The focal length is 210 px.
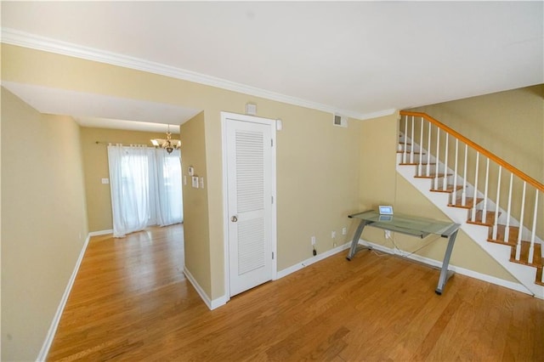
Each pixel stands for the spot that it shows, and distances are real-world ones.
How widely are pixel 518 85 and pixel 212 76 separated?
3.39 m

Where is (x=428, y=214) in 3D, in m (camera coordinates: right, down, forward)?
(2.40, 0.51, 3.17)

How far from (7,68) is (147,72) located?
817 mm

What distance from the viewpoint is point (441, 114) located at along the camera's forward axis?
3.57m

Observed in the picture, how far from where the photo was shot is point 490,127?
3115 mm

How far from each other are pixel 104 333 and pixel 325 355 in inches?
80.5

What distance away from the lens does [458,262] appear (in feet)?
9.55

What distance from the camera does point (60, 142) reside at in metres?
2.83

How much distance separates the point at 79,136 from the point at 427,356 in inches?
248

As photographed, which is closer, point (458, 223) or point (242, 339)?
point (242, 339)

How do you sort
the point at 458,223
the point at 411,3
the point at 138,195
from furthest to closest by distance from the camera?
the point at 138,195
the point at 458,223
the point at 411,3

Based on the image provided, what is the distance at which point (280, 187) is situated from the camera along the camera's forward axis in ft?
9.23

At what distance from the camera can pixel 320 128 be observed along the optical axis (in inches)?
127

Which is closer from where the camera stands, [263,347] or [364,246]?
[263,347]

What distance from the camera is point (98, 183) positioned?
4758mm

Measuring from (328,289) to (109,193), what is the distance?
519cm

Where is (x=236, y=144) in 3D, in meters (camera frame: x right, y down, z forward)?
(-0.40, -0.42, 2.37)

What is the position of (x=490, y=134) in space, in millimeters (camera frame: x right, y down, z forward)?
(3289, -696, 3111)

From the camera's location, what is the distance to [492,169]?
3053mm

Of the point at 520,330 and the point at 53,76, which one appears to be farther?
the point at 520,330

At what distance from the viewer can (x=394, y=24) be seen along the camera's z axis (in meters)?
1.33

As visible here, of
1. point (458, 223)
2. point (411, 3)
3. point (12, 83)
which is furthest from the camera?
point (458, 223)

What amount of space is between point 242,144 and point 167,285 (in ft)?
6.95
